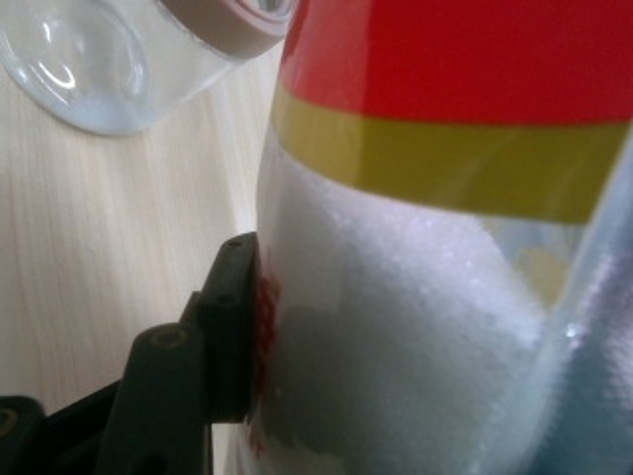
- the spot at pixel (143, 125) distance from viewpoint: 0.19 m
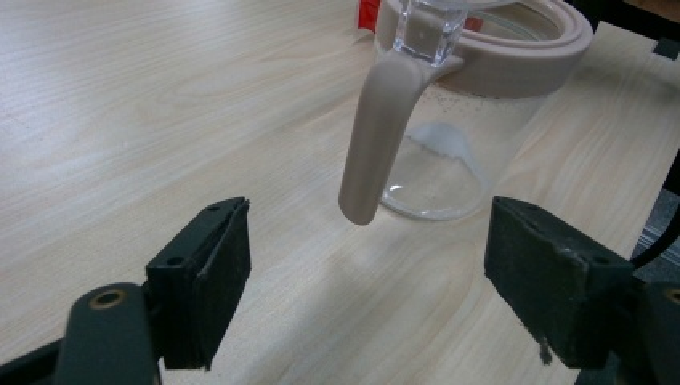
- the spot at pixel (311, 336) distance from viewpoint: 0.14 m
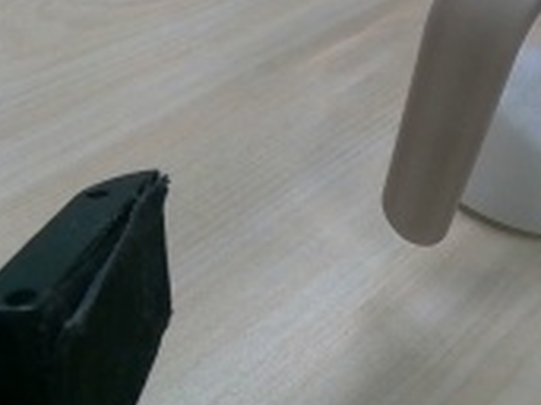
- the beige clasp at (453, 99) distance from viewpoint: 0.12 m
